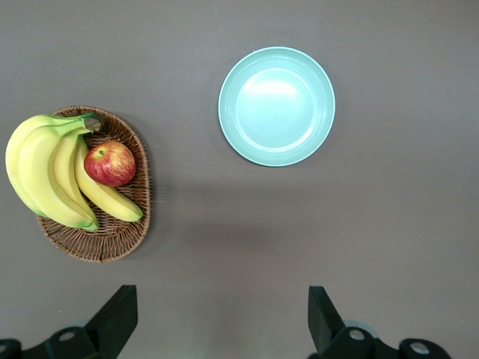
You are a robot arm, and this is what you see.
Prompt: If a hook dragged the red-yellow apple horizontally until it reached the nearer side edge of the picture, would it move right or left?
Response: Left

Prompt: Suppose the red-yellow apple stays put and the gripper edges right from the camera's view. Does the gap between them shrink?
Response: No

